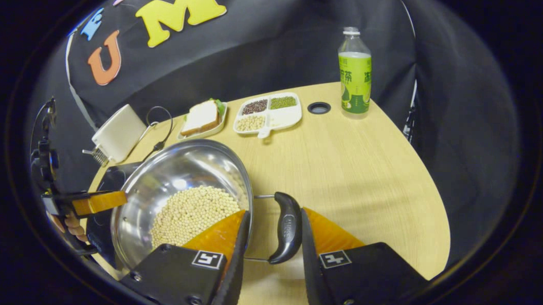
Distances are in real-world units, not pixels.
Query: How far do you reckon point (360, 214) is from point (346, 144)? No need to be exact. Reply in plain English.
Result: Roughly 0.14 m.
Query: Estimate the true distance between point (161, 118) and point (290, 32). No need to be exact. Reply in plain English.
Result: Just about 0.69 m.
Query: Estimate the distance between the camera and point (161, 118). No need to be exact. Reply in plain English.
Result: The camera is 0.64 m from point (161, 118).
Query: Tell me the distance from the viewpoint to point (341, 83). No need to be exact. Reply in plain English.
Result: 0.27 m from the camera.
